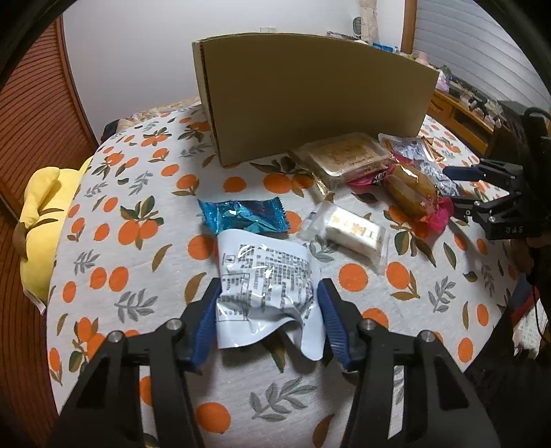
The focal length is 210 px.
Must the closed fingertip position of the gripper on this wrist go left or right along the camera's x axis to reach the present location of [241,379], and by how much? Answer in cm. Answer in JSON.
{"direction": "left", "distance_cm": 1.7}

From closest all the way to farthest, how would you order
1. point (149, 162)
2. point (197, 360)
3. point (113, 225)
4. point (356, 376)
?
point (197, 360)
point (356, 376)
point (113, 225)
point (149, 162)

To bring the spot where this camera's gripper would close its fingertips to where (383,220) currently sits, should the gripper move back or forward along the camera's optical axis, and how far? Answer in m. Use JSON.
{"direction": "forward", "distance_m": 0.031}

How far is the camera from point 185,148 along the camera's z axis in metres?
0.227

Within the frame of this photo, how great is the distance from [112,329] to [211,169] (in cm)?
17.0

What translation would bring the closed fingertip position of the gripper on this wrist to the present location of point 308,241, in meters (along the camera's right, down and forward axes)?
(0.025, -0.026, 0.019)

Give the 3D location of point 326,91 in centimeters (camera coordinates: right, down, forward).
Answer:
(5.0, -13.0, 16.5)

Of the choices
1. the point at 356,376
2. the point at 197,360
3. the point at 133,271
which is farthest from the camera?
the point at 133,271

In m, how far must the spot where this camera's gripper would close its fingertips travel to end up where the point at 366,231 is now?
0.072

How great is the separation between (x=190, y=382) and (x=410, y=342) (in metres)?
0.115

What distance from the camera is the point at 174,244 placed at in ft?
0.482

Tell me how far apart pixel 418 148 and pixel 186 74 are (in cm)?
204.7

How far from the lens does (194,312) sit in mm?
86

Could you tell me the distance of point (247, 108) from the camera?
15.7cm

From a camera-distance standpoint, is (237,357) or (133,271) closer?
(237,357)

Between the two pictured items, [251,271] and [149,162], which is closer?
[251,271]

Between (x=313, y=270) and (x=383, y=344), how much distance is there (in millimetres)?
69

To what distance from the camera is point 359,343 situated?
2.71 inches

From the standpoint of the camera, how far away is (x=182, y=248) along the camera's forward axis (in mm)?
145

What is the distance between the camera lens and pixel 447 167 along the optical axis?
194 millimetres

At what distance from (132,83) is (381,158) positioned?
2128 millimetres

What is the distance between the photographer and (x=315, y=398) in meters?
0.087

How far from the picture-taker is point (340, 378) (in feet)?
0.307

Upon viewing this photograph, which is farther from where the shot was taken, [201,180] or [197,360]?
[201,180]

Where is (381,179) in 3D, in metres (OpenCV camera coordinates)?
(0.097, -0.045, 0.170)

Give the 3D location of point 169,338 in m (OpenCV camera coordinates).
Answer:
(-0.039, 0.042, 0.065)

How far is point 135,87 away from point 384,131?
209.0 cm
